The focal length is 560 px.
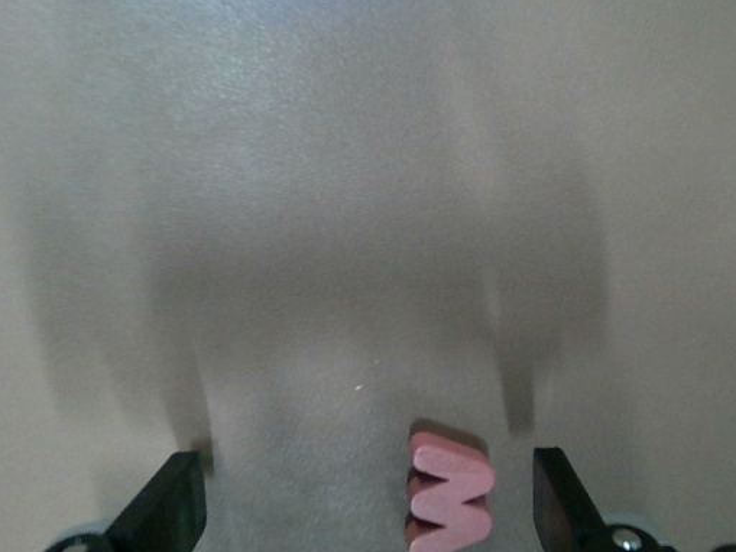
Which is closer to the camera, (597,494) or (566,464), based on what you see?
(566,464)

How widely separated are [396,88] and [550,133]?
0.044m

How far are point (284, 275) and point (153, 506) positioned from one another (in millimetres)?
62

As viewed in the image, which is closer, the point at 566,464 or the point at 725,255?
the point at 566,464

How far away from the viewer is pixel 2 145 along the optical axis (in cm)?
14.4

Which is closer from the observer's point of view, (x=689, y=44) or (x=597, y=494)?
(x=689, y=44)

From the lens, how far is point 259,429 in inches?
6.30

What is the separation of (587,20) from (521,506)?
0.467 ft

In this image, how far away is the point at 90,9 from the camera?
0.140 m

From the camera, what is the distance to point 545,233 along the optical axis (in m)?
0.155

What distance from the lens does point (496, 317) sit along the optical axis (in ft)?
0.519

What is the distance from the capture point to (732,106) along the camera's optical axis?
0.152 metres

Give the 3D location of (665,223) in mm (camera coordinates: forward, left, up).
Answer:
(157, -87, 15)

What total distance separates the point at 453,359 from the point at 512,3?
0.325 feet

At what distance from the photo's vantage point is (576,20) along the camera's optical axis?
146mm

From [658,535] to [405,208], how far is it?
0.131 m

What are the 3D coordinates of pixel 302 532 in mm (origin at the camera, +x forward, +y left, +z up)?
(166, 19, -74)

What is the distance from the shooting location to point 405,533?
166 millimetres

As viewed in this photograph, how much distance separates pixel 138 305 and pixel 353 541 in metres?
0.091

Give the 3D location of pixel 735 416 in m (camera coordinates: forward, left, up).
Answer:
(0.168, -0.115, -0.044)

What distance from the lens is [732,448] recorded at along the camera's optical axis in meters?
0.170
